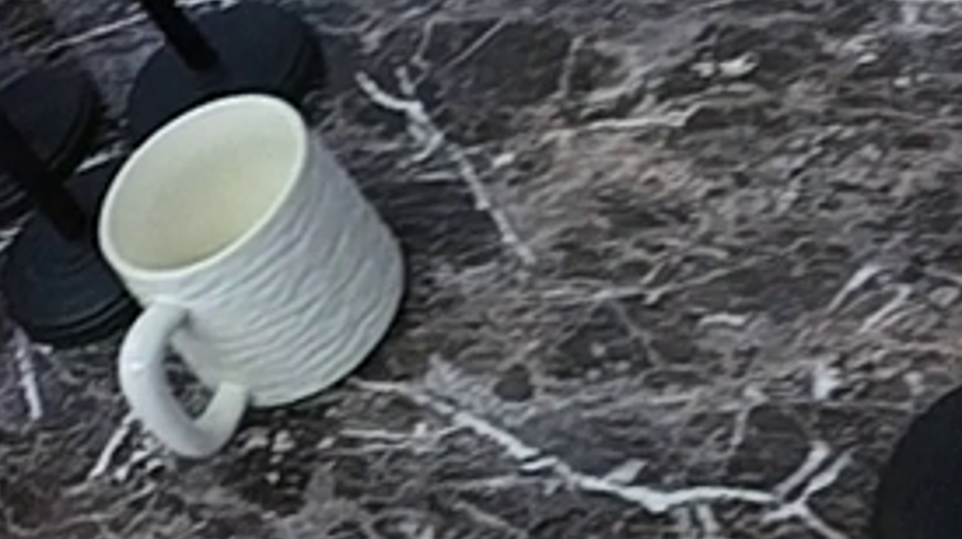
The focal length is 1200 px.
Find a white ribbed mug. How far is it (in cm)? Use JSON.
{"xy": [257, 264], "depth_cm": 41.3}
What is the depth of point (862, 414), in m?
0.384
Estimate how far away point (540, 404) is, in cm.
42.7
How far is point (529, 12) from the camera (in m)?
0.584
